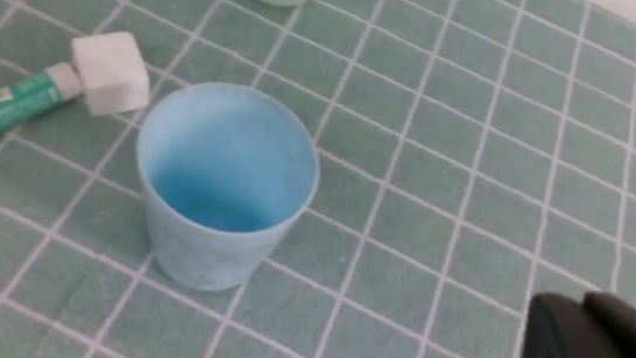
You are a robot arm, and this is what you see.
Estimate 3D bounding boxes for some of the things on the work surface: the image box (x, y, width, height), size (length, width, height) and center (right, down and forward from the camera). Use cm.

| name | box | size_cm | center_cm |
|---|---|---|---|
| light blue cup | [136, 83, 183, 209] | [7.8, 7.6, 8.9] | [-5.0, 1.2, 33.8] |
| white cube | [72, 33, 78, 82] | [3.6, 3.5, 3.1] | [-11.8, -5.7, 39.4] |

